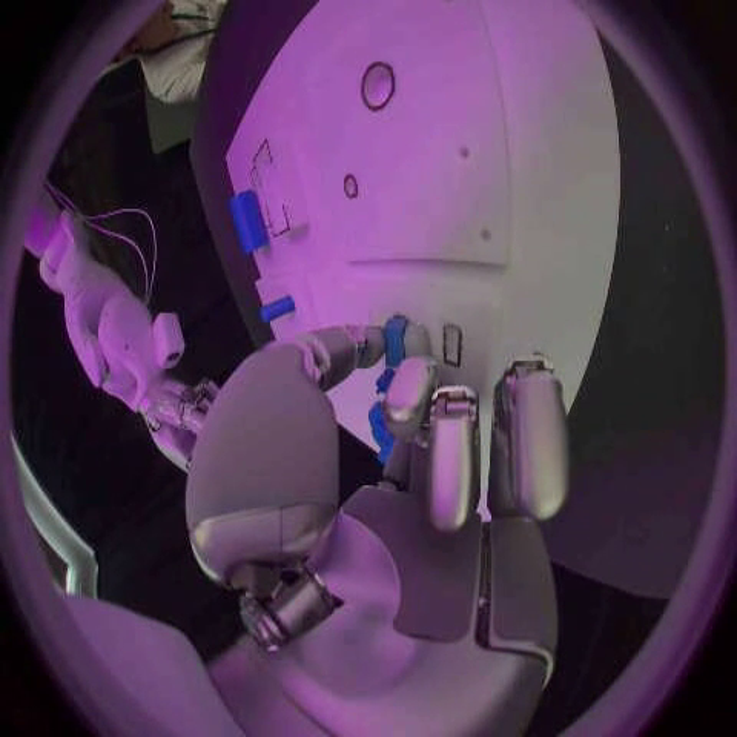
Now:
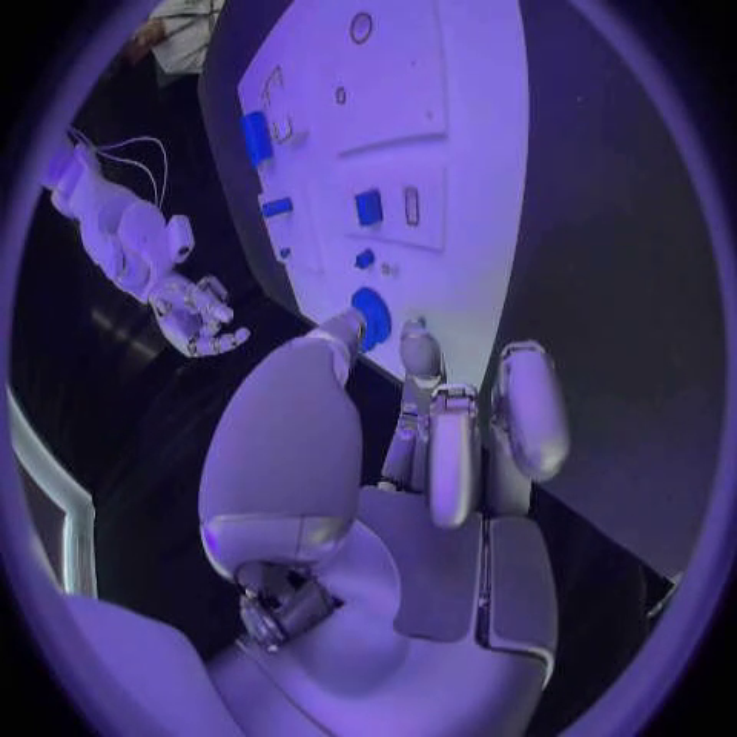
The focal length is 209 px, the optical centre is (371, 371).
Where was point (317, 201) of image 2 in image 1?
[325, 310]
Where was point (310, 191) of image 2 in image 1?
[316, 296]
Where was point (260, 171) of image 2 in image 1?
[257, 258]
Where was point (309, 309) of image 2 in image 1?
hidden
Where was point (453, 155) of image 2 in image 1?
[513, 291]
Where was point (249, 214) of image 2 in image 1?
[247, 298]
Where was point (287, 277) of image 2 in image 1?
hidden
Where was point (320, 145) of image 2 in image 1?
[326, 243]
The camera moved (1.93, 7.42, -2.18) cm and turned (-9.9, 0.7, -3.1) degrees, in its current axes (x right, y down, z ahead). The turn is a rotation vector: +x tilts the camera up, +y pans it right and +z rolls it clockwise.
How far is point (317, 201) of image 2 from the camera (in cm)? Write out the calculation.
Match in image 1: (325, 310)
Lens distortion: too large to triangulate
Depth by eye ≈ 20.7 cm
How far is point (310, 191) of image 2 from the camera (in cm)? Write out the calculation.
Match in image 1: (316, 296)
Lens distortion: too large to triangulate
Depth by eye ≈ 20.2 cm
